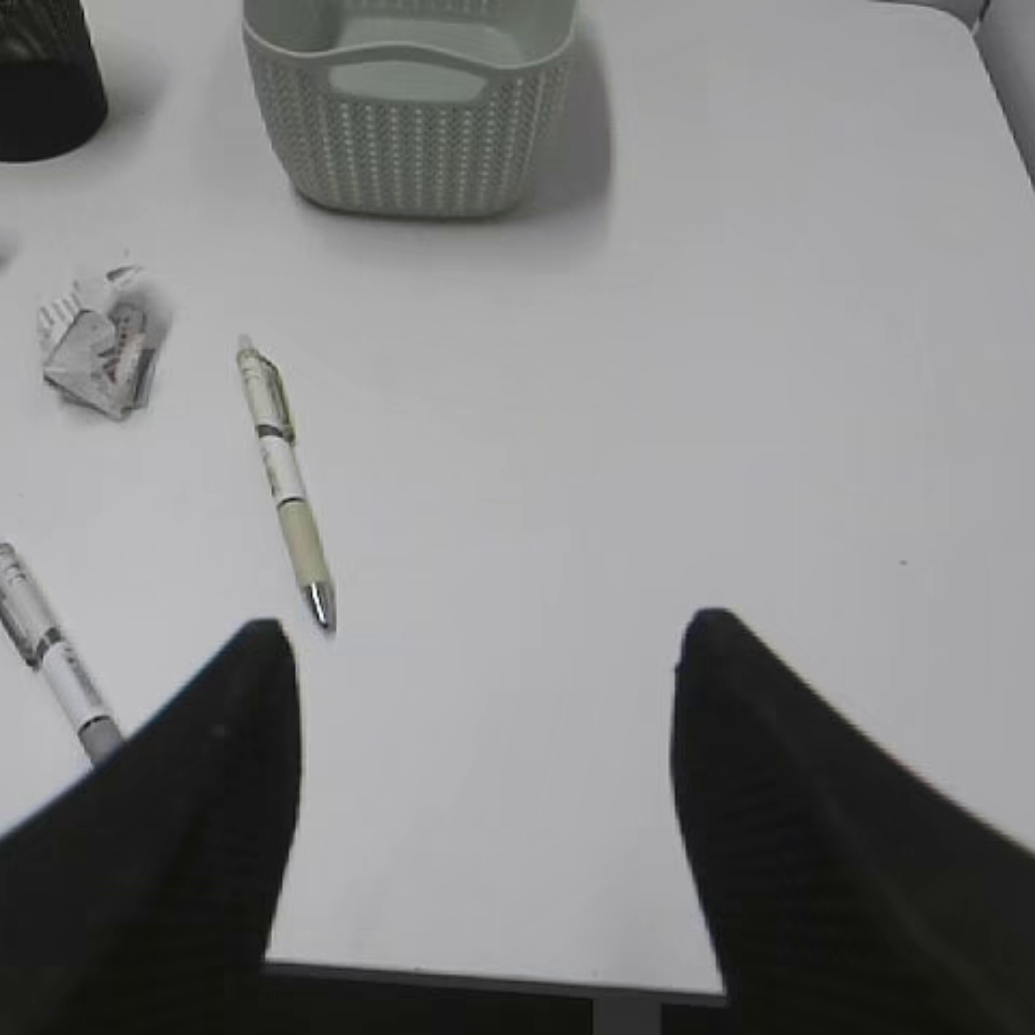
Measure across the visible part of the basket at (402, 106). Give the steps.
Physical span ≈ 13.2 cm
Opposite edges: (261, 108), (561, 108)
Apparent span = 561 - 261 = 300 px
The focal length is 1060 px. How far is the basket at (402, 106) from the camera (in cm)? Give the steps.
Depth = focal length · physical span / apparent span = 1060 · 13.2 / 300 = 46.6 cm
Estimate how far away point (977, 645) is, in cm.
39.3
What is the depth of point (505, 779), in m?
0.351
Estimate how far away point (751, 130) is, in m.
0.573
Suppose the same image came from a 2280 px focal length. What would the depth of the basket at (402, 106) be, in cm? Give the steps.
Depth = focal length · physical span / apparent span = 2280 · 13.2 / 300 = 100.3 cm
